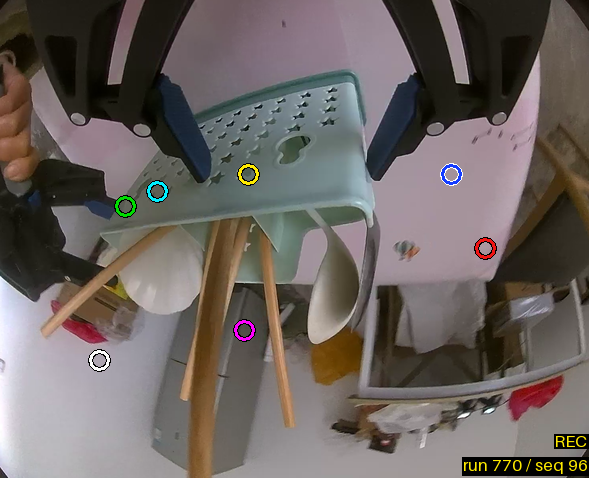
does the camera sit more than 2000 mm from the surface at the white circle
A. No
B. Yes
A
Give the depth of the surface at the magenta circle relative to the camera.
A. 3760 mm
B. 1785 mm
B
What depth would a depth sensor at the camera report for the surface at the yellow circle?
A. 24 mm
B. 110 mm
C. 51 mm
B
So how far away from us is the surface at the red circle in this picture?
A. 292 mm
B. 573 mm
A
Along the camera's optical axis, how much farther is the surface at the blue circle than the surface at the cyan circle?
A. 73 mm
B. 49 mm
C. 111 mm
A
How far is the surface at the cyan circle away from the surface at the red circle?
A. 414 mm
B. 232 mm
A
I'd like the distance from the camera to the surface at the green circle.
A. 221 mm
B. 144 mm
B
